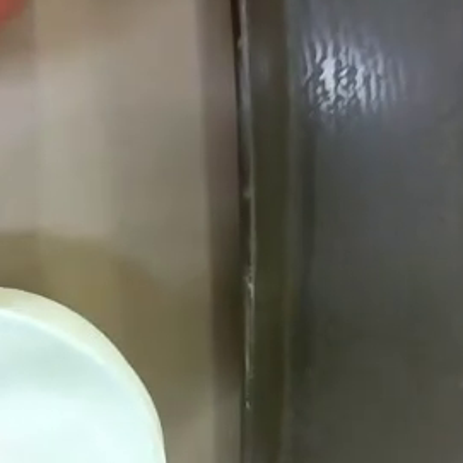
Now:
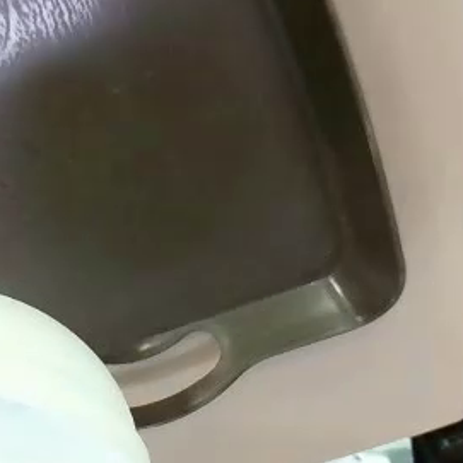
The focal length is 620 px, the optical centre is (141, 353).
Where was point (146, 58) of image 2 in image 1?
out of view
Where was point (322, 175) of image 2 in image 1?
out of view
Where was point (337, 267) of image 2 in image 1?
out of view
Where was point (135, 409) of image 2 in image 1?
out of view
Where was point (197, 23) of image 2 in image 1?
out of view
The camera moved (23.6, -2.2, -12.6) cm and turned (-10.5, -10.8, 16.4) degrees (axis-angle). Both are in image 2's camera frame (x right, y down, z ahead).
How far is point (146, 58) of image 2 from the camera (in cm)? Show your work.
In image 1: out of view, so can't triangulate
Estimated depth ≈ 23.9 cm
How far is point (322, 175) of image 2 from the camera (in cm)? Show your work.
In image 1: out of view, so can't triangulate
Estimated depth ≈ 27.2 cm
